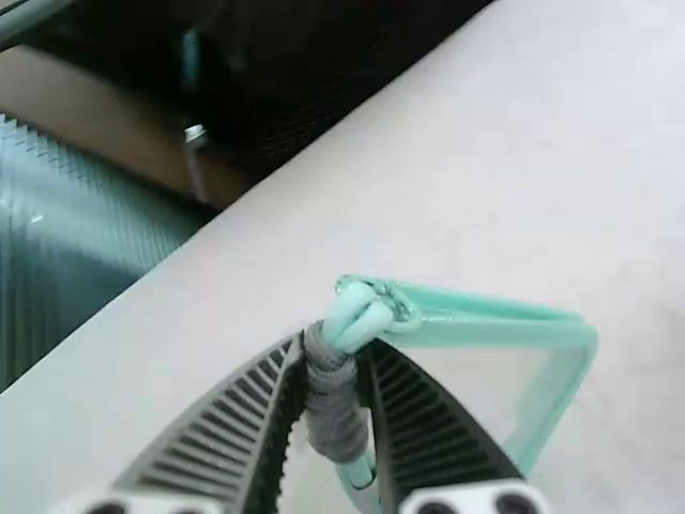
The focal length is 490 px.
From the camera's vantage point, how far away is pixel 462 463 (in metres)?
0.086

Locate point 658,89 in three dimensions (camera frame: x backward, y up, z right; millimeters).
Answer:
(-276, 92, 186)

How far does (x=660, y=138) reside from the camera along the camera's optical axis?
269 millimetres

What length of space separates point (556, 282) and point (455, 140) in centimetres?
10.9

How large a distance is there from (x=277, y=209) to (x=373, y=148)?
0.081 metres

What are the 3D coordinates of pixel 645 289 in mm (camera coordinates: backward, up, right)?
(-252, -20, 163)

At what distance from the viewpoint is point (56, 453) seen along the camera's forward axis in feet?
1.225

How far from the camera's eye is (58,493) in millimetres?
362

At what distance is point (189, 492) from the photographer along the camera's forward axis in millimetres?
80

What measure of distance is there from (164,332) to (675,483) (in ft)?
1.055

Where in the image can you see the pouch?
[484,317]

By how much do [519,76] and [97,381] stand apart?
0.372 meters

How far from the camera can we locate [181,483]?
0.270 feet

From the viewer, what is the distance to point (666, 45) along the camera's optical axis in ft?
0.921

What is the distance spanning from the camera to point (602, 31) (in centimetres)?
29.8

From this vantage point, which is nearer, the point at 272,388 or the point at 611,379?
the point at 272,388

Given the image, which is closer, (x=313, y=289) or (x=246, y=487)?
(x=246, y=487)

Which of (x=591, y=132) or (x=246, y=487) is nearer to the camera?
(x=246, y=487)
